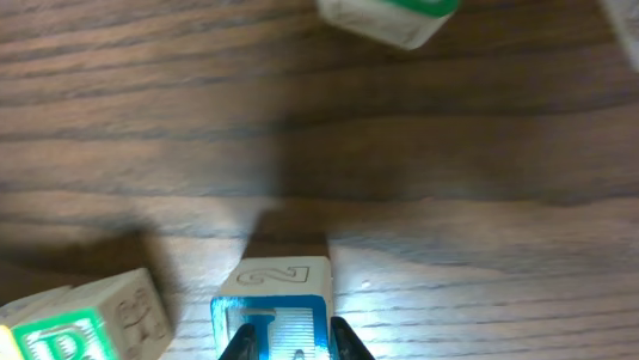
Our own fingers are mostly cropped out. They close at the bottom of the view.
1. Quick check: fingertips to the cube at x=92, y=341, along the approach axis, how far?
About 0.011 m along the axis.
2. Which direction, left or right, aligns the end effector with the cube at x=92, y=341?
Left, no doubt.
